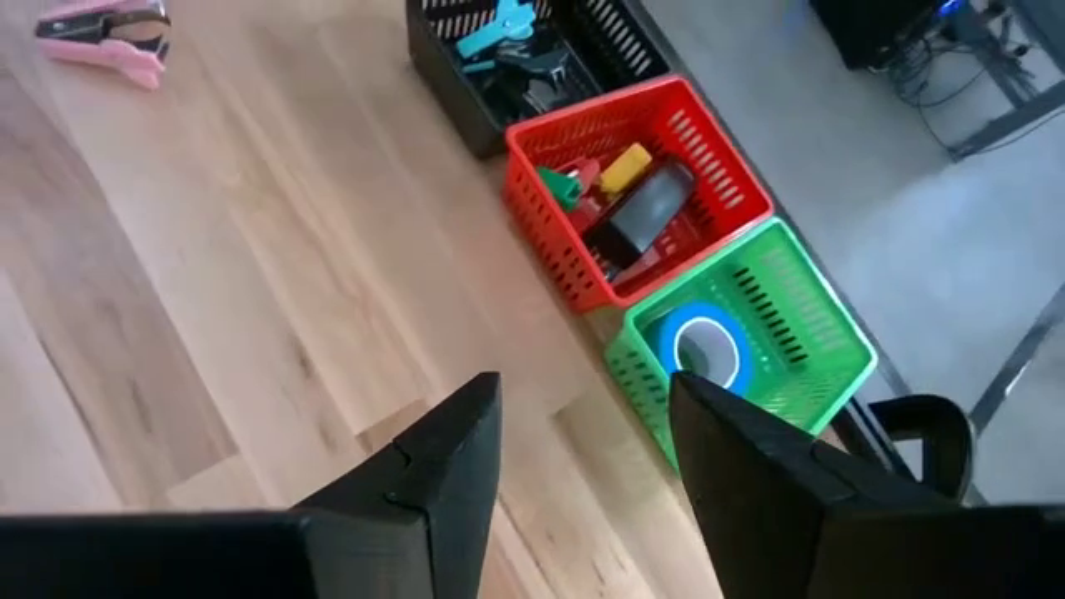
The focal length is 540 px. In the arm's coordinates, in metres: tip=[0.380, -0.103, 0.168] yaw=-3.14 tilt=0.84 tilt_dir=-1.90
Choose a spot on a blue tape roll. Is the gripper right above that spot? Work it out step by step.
Blue tape roll: pixel (704, 348)
Where the gripper would land: (436, 480)
Offset right in the image ≈ 0.130 m
Offset up in the image ≈ 0.069 m
Image right, in the arm's axes = (cos(yaw), sin(yaw)) = (cos(-3.14), sin(-3.14)) = (-1.000, -0.002)
Image up, in the arm's axes = (-sin(yaw), cos(yaw)) = (0.002, -1.000)
Move = offset right * image right + offset up * image up = 0.130 * (-1.000, -0.002) + 0.069 * (0.002, -1.000) = (-0.130, -0.069) m
New position = tip + move = (0.380, -0.103) + (-0.130, -0.069) = (0.250, -0.172) m
Length of the move = sqrt((-0.130)^2 + (-0.069)^2) = 0.147 m
Lined up (within 0.02 m)? 0.147 >= 0.02, so no
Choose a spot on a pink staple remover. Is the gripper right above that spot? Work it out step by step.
Pink staple remover: pixel (108, 34)
Where the gripper would land: (436, 480)
Offset right in the image ≈ -0.188 m
Offset up in the image ≈ 0.204 m
Image right, in the arm's axes = (cos(yaw), sin(yaw)) = (cos(-3.14), sin(-3.14)) = (-1.000, -0.002)
Image up, in the arm's axes = (-sin(yaw), cos(yaw)) = (0.002, -1.000)
Move = offset right * image right + offset up * image up = -0.188 * (-1.000, -0.002) + 0.204 * (0.002, -1.000) = (0.188, -0.204) m
New position = tip + move = (0.380, -0.103) + (0.188, -0.204) = (0.568, -0.307) m
Length of the move = sqrt(0.188^2 + (-0.204)^2) = 0.277 m
Lined up (within 0.02 m)? 0.277 >= 0.02, so no
